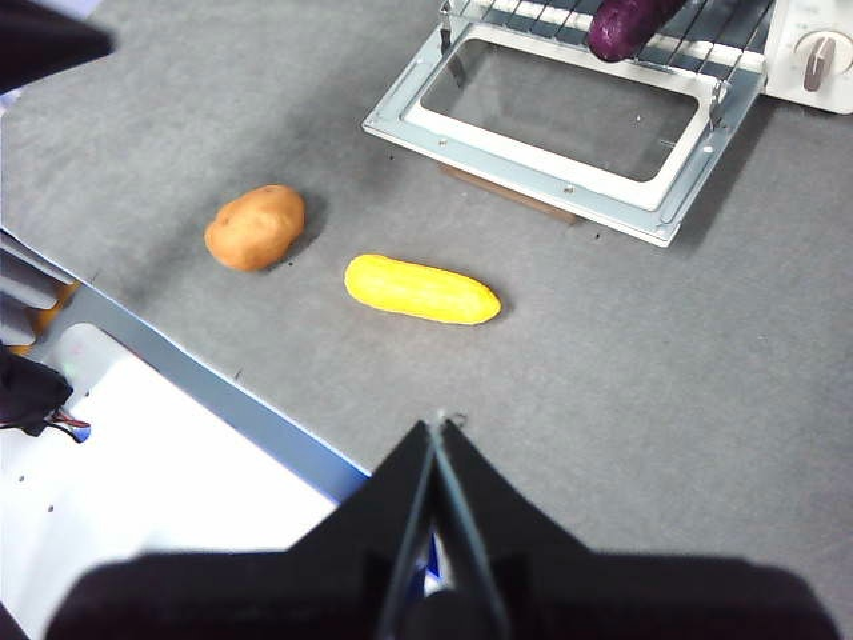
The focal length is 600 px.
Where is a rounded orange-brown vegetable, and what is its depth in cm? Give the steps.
Position in the image: (253, 230)
Endpoints: (212, 253), (303, 204)
Apparent span = √((303 − 212)² + (253 − 204)²) = 103 px
Real span ≈ 9.3 cm
Depth = focal length × real span ÷ apparent span = 600 × 9.3 ÷ 103 = 54.2 cm
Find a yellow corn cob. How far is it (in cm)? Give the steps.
Position in the image: (383, 283)
Endpoints: (346, 274), (499, 309)
Apparent span = √((499 − 346)² + (309 − 274)²) = 157 px
Real span ≈ 13.0 cm
Depth = focal length × real span ÷ apparent span = 600 × 13.0 ÷ 157 = 49.7 cm
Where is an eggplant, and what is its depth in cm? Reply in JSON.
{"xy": [623, 26], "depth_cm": 41.6}
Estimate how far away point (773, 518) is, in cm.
38.3
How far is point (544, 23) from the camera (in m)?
0.54
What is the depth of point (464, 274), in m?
0.51
